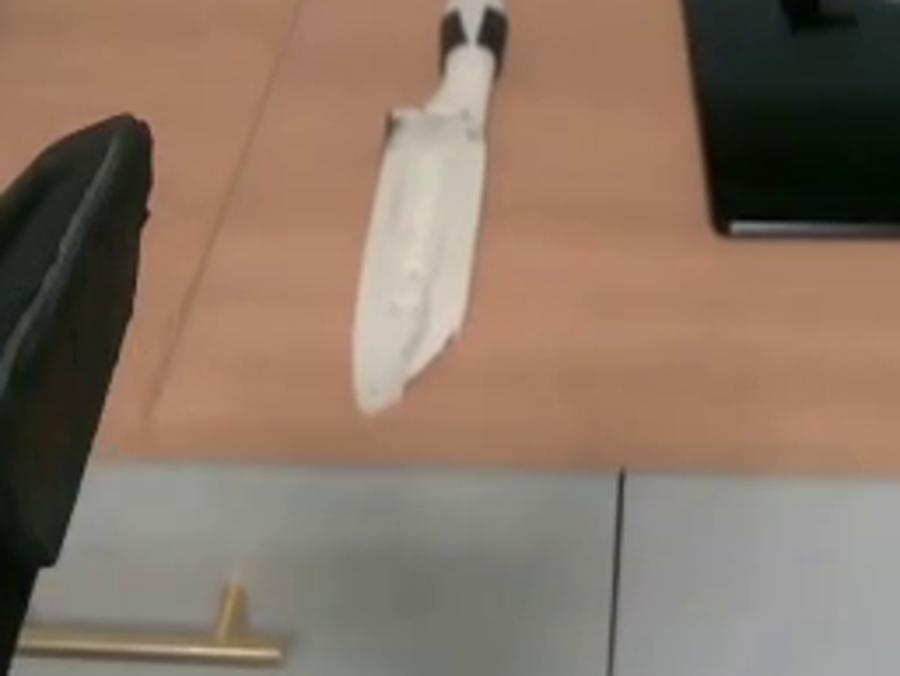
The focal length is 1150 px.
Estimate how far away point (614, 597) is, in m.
0.456
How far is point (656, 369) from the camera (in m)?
0.394
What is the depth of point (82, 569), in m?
0.442
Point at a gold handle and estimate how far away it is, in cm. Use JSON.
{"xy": [225, 646], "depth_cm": 46.0}
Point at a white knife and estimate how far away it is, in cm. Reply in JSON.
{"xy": [414, 288], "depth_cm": 40.3}
